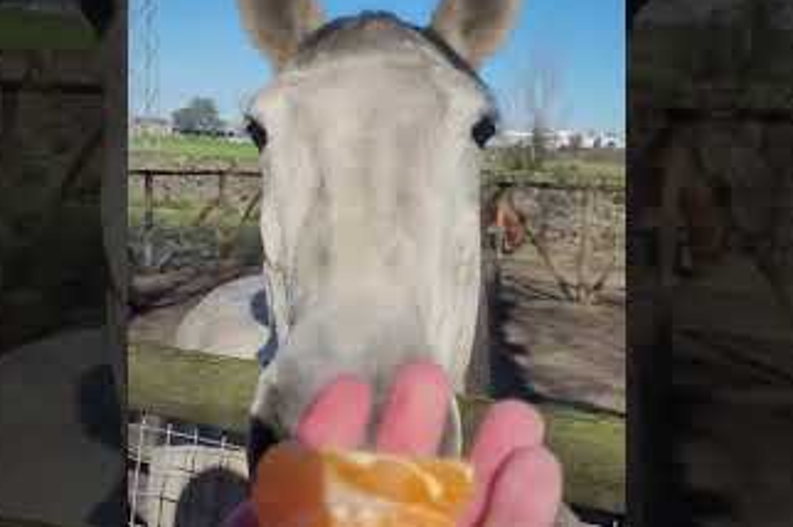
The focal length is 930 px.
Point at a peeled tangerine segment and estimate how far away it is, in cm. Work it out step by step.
Location: (353, 481)
Edges: (254, 486), (474, 481)
Size in the image = √((474 − 254)² + (486 − 481)²) = 220 px
Actual size ≈ 4.5 cm
Distance = focal length × actual size ÷ size in the image = 930 × 4.5 ÷ 220 = 19.0 cm
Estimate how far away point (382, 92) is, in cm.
23.3
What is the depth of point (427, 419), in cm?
20.3
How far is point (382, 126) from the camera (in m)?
0.229
